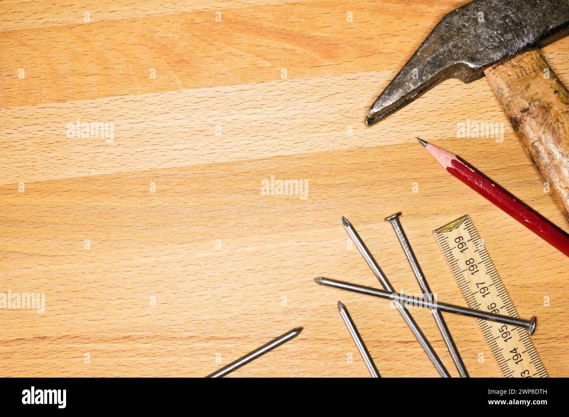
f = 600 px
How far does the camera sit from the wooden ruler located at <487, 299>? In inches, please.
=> 9.4 inches
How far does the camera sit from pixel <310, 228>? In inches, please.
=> 9.5 inches
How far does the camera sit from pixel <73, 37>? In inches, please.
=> 9.7 inches
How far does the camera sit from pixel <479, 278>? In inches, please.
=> 9.4 inches
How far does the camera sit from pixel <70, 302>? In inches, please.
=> 9.6 inches
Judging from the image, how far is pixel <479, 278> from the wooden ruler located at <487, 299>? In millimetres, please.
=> 9 millimetres
